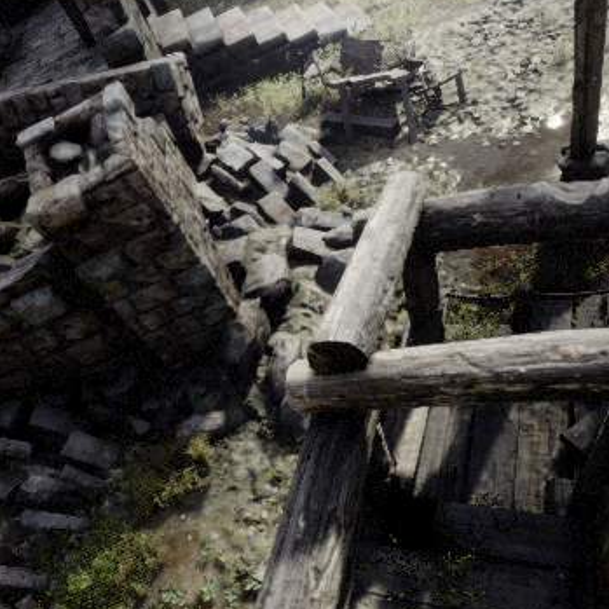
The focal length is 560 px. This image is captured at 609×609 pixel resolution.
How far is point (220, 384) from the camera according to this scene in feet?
24.8

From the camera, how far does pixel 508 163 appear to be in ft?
32.3

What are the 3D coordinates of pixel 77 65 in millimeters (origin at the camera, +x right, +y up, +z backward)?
(-5842, 5965, -15583)

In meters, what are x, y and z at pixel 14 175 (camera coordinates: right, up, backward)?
(-5.30, 2.26, -10.74)

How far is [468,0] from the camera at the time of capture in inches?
556

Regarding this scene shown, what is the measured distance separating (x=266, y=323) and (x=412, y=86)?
23.1 feet

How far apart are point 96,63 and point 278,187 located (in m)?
7.43

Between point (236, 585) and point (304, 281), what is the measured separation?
4483mm

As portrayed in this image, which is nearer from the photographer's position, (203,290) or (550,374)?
(550,374)

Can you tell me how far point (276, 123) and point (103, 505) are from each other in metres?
8.42

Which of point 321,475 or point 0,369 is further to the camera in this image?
point 0,369

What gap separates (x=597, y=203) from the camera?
493 centimetres

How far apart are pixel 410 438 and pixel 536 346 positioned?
3.29m

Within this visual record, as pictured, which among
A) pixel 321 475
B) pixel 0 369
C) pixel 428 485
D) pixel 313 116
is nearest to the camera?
pixel 321 475

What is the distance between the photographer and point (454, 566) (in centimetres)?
520

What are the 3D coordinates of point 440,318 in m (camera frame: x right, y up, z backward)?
(1.67, -0.22, -6.91)

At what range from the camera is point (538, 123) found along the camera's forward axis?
10.3 meters

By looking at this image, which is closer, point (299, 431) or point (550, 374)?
point (550, 374)

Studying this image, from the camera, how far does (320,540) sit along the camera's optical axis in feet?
11.7

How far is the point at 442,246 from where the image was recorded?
5.61m

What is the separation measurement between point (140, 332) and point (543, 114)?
25.9 ft

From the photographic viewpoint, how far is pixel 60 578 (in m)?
6.33

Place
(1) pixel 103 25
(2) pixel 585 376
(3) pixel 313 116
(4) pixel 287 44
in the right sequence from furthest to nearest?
(4) pixel 287 44 → (3) pixel 313 116 → (1) pixel 103 25 → (2) pixel 585 376
